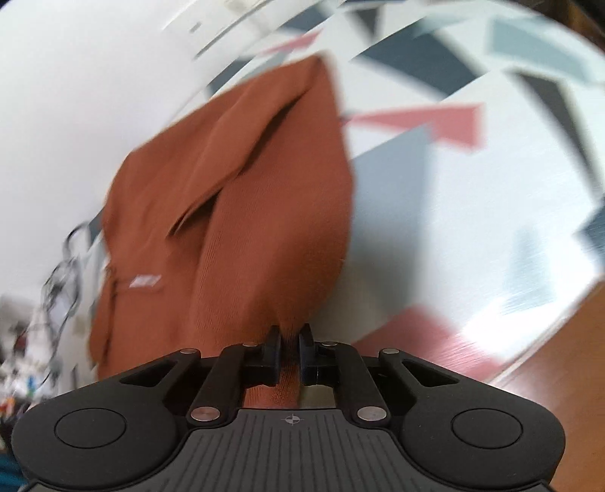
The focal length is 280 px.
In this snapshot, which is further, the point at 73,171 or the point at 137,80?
the point at 73,171

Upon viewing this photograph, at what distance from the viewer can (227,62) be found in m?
0.448

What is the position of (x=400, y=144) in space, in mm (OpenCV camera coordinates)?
(91, -99, 206)

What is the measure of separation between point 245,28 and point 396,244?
0.516 m

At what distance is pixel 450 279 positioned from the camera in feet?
0.521

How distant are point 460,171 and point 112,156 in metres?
0.636

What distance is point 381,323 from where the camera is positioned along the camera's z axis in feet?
0.576

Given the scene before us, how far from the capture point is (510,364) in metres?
0.122

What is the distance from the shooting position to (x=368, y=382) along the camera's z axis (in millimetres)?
70

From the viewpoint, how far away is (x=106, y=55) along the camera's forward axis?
1.085 ft

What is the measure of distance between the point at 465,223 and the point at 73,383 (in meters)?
0.660

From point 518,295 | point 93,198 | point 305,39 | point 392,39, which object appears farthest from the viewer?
point 93,198

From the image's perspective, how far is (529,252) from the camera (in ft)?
0.435

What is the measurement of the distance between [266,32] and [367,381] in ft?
1.974

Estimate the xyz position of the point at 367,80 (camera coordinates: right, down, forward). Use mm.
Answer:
(83, -198, 248)

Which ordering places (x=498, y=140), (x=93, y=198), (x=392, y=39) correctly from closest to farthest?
1. (x=498, y=140)
2. (x=392, y=39)
3. (x=93, y=198)

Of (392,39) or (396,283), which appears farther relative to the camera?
(392,39)

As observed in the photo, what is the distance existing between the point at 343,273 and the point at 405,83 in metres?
0.202

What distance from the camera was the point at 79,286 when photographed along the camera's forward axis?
0.537m

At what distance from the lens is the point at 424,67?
21.4 centimetres

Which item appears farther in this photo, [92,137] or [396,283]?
[92,137]

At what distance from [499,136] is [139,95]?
584mm

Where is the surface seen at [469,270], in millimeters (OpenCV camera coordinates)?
(115, 3, 154)
